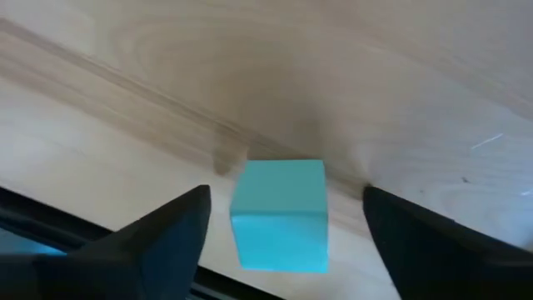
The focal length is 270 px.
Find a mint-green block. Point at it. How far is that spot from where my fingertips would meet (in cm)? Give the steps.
Where the fingertips would meet: at (292, 194), depth ≈ 10.9 cm
Mint-green block: at (279, 214), depth ≈ 8.1 cm
Ahead = object depth - fingertip depth = 8.1 - 10.9 = -2.8 cm
Right of the fingertips ≈ -0.7 cm
Down from the fingertips ≈ 0.1 cm
Total distance = sqrt(ahead^2 + right^2 + down^2) = sqrt((-2.8)^2 + (-0.7)^2 + 0.1^2) = 2.9 cm
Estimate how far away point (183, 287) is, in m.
0.08
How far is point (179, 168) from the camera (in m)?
0.13
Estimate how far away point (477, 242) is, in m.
0.06
